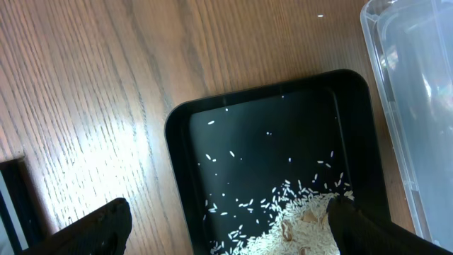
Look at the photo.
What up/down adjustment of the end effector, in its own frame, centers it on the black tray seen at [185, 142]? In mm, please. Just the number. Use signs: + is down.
43
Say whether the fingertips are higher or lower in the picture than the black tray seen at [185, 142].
lower
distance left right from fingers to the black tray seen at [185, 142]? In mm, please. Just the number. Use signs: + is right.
-43
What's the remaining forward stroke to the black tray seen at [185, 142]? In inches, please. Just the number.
5.1
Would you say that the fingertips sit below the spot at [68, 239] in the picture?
no
